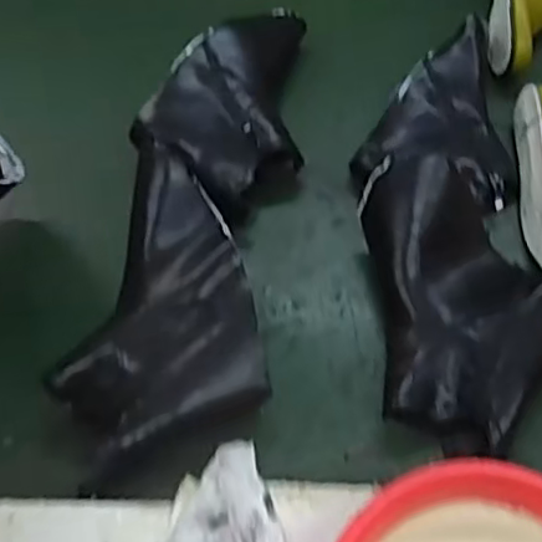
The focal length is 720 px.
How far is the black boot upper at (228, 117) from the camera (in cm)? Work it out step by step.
Endpoints: (305, 22), (188, 165)
True size ≈ 18.6 cm
Size in the image = √((305 − 188)² + (165 − 22)²) = 185 px
Depth = focal length × true size ÷ size in the image = 720 × 18.6 ÷ 185 = 72.4 cm
